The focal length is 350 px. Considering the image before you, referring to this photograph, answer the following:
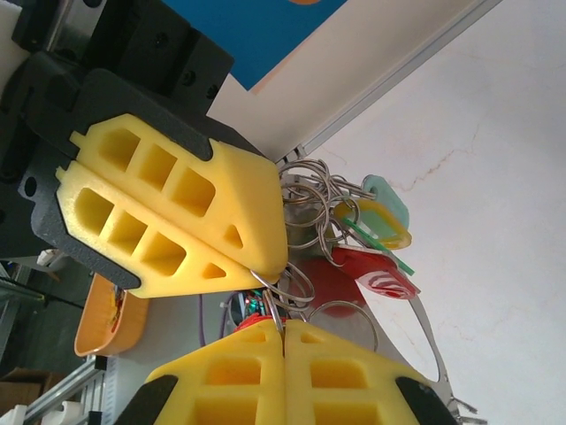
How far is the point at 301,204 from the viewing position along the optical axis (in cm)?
12.5

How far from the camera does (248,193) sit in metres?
0.093

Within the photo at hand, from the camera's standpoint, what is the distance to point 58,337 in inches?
105.42

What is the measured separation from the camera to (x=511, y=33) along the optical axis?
0.512 metres

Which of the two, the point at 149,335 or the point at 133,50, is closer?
the point at 133,50

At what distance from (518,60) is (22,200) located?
59.6 centimetres

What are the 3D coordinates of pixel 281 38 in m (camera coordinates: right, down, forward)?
(0.001, -0.302, 0.601)

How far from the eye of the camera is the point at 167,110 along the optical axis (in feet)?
0.289

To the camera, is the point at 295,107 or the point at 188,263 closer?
the point at 188,263

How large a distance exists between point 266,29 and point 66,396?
33.97 inches

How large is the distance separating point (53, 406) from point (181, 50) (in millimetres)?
942

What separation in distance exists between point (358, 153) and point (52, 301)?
343.8 cm

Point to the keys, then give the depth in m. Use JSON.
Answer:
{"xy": [367, 270], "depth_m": 0.130}

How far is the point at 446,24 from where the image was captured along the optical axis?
2.140 feet

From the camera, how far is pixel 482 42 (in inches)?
21.11

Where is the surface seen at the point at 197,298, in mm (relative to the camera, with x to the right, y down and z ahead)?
(-157, 162, 654)

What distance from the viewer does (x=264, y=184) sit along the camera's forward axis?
103 mm

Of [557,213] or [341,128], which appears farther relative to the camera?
[341,128]
